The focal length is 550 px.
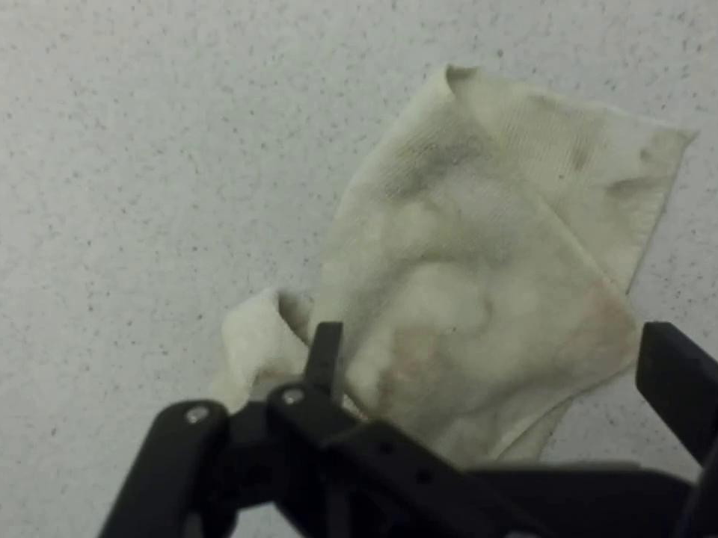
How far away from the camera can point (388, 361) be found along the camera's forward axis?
10.45 inches

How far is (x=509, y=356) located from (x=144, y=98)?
0.672 feet

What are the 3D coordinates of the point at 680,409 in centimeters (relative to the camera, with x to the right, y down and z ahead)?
(8.0, 3.5, 13.3)

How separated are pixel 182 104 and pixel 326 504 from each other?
0.663 feet

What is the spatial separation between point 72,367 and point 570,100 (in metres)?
0.272

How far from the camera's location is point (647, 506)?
8.5 centimetres

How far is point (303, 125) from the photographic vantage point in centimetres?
24.4

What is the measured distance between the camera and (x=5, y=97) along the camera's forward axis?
25.7 cm

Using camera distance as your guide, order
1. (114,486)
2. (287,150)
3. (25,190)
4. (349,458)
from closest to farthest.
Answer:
1. (349,458)
2. (287,150)
3. (25,190)
4. (114,486)

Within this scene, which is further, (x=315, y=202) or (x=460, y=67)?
(x=315, y=202)

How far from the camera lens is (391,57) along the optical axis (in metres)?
0.233

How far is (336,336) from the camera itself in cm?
14.6

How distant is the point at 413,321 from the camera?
260mm

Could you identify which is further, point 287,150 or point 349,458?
point 287,150

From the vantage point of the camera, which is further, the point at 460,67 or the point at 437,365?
the point at 437,365

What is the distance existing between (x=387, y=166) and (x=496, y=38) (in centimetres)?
6.9

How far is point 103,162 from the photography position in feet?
0.851

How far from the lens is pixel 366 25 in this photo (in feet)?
0.759

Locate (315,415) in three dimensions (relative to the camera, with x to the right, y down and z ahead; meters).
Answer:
(-0.009, 0.029, 0.109)

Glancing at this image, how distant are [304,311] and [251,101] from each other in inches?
3.89

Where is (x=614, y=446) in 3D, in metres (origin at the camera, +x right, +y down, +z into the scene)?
(0.126, 0.088, 0.265)

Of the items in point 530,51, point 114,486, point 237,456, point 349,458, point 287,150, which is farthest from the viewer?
point 114,486

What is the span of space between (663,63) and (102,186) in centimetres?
25.3
